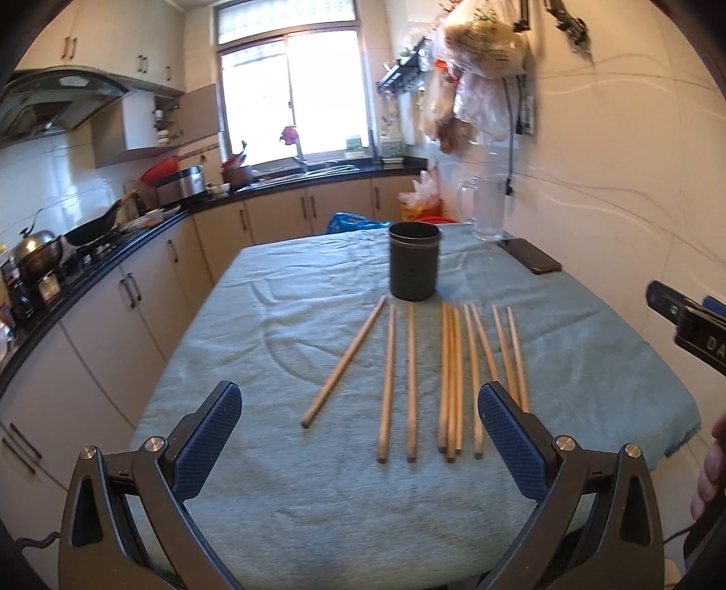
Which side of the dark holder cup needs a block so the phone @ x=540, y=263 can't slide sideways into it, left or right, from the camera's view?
right
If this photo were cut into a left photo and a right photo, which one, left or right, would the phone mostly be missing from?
left
